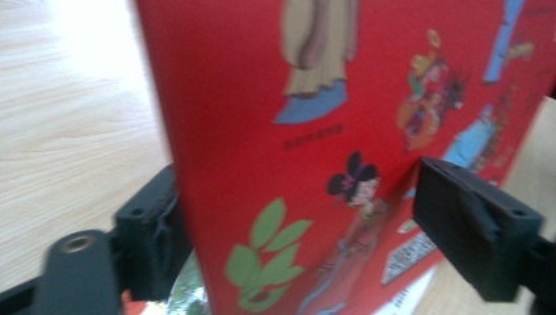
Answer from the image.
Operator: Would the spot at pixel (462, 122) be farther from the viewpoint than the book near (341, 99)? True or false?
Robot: true
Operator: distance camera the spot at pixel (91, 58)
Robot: 10.5 inches
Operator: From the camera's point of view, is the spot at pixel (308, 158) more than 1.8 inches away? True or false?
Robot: true
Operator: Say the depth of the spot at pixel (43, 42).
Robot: 10.6 inches
